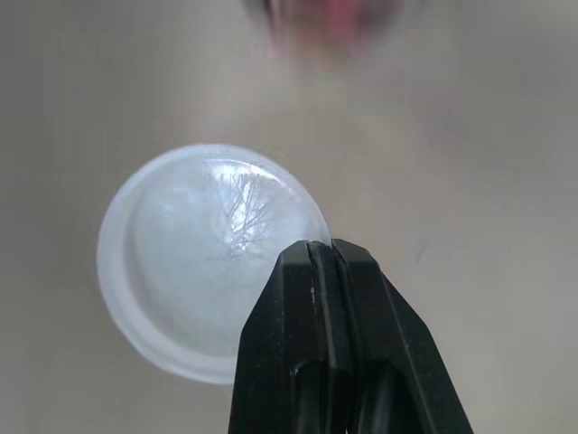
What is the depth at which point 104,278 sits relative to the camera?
0.105 meters

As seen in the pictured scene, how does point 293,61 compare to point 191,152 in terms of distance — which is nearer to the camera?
point 191,152

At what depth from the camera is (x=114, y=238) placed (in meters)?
0.105

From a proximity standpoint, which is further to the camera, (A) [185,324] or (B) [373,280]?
(A) [185,324]

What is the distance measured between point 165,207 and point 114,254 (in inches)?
0.80

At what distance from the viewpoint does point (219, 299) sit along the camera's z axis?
0.106m

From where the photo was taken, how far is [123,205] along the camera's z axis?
10.5 cm

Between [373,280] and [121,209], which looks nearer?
[373,280]

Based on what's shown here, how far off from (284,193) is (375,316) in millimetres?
55

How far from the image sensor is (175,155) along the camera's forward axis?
0.350 feet

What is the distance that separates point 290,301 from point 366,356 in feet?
0.053

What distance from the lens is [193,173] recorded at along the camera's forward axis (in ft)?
0.349

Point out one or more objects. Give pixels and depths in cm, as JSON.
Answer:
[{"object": "lid", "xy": [212, 258], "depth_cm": 10.6}]

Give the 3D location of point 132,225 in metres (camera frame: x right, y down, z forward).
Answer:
(-0.047, 0.002, 0.105)

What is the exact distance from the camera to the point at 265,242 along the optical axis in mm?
107

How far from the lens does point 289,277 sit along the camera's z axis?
7.0 cm

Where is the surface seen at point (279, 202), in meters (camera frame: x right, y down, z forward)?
(-0.003, -0.005, 0.108)
